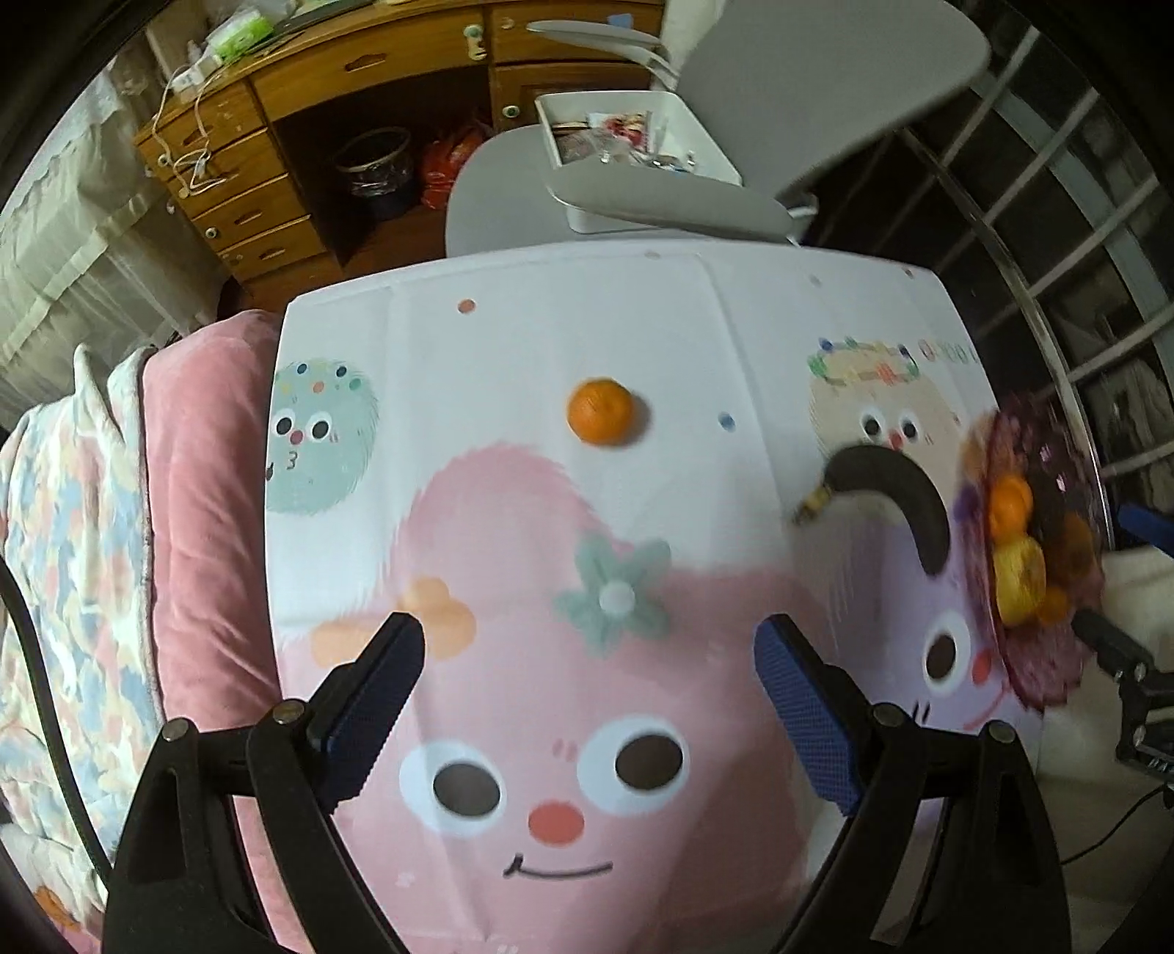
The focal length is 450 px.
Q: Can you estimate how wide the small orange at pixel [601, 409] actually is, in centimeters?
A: ~3.9 cm.
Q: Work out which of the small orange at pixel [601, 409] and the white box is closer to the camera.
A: The small orange.
